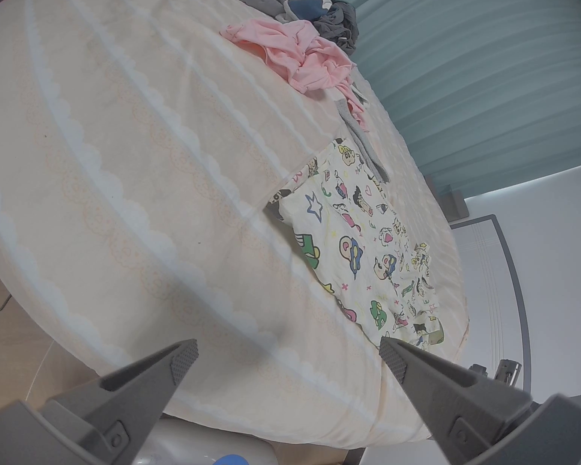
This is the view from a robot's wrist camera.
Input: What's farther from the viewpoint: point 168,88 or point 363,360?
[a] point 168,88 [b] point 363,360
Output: b
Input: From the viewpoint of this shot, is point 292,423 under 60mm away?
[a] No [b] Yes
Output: a
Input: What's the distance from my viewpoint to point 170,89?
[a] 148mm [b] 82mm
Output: a
